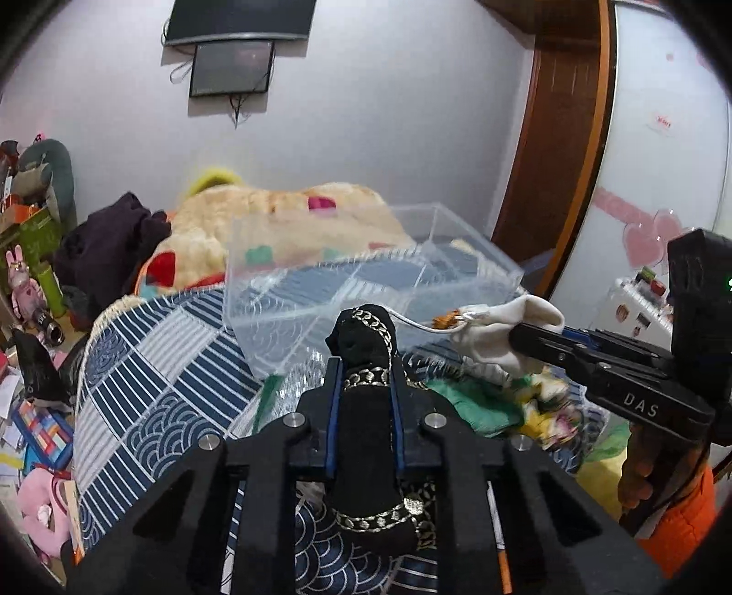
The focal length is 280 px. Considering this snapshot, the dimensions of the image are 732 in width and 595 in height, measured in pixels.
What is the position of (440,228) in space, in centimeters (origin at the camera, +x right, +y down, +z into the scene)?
(9.6, -8.7, 34.7)

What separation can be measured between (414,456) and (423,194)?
198.6 cm

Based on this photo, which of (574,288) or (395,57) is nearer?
(574,288)

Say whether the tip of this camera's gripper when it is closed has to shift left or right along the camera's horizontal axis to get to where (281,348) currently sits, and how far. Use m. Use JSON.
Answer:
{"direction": "left", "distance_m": 0.061}

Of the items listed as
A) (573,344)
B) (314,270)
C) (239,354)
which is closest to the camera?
(573,344)

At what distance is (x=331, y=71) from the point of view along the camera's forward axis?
3.708ft

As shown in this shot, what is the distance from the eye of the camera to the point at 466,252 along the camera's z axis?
308 millimetres

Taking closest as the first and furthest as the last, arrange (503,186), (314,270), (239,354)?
(239,354) < (314,270) < (503,186)

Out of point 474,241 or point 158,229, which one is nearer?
point 474,241

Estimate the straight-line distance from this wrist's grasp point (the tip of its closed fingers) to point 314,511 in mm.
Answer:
107

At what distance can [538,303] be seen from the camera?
146 mm

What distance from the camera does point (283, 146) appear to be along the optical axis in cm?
129.8

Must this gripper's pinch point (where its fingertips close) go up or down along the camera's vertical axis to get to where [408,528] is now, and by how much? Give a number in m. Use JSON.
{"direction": "down", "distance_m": 0.035}

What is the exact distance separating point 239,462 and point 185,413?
0.16 meters

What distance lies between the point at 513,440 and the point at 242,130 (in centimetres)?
154.9

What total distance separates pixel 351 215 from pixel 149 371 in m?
0.27

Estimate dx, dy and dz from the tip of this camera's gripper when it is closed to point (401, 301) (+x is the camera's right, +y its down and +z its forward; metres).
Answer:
(0.026, -0.030, 0.072)

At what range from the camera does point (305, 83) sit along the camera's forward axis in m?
1.12

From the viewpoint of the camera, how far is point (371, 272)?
0.34 metres

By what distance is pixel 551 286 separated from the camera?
1.23m

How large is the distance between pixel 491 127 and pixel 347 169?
3.959 feet

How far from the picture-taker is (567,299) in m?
1.15

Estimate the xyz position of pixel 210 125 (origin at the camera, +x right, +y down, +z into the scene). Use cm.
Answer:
(-77.6, -85.0, 105.3)

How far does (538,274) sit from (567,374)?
1767 mm

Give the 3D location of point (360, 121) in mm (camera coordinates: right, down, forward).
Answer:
(-35, -991, 1378)

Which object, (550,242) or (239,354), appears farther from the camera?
(550,242)

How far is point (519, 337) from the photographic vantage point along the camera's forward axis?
15.1 centimetres
